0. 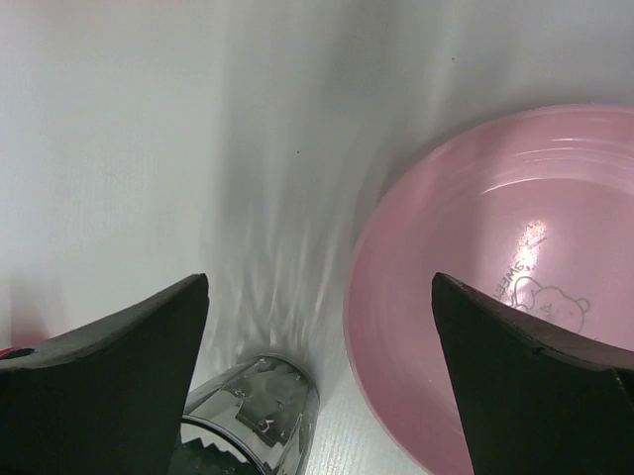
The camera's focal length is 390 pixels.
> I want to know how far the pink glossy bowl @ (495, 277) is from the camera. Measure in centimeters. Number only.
20.0
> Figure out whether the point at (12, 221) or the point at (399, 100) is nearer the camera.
point at (399, 100)
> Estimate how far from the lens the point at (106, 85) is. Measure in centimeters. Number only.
26.0
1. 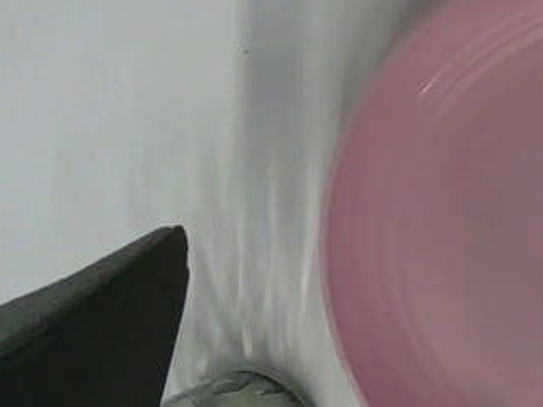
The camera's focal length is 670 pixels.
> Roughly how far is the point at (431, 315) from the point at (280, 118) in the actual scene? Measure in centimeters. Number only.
9.3
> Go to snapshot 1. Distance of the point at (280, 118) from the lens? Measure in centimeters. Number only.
25.6
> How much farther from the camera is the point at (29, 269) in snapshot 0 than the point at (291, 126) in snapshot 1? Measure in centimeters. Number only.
5.5
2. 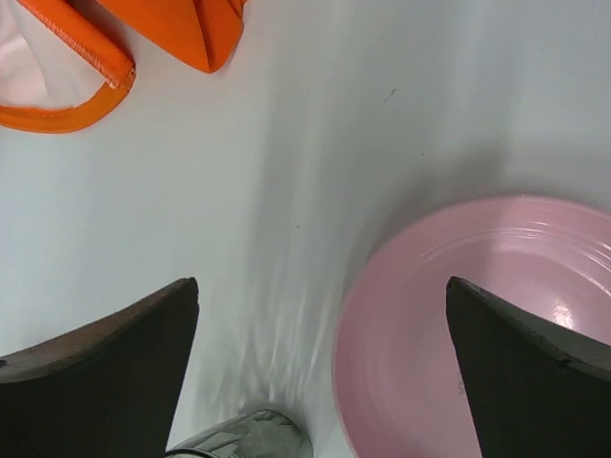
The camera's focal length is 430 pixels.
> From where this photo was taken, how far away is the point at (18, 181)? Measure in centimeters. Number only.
40.6
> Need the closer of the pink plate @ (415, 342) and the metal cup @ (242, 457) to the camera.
metal cup
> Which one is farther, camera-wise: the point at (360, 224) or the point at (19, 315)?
point at (19, 315)
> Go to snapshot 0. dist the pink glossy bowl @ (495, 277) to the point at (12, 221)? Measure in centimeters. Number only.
35.6
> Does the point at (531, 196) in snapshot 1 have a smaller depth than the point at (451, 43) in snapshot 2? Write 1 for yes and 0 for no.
1
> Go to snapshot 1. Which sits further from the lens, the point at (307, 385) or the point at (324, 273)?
point at (307, 385)
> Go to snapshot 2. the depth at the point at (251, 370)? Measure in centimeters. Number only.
30.8
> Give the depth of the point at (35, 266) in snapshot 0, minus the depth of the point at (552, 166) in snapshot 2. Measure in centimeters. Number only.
7.0
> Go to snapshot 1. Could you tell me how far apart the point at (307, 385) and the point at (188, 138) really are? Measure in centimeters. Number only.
11.1
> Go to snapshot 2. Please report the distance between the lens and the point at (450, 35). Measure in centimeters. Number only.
26.1
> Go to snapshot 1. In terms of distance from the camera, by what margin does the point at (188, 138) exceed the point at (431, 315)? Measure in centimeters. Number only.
4.4
